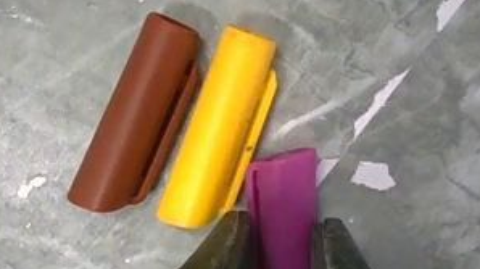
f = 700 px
The length of the yellow cap at pixel (218, 126) is about 4.2 centimeters.
To grasp the yellow cap at pixel (218, 126), the gripper must open about 1.4 centimeters.
The segment joining the brown-orange cap at pixel (137, 112) and the magenta pen cap at pixel (282, 221) has a length of 3.7 centimeters.
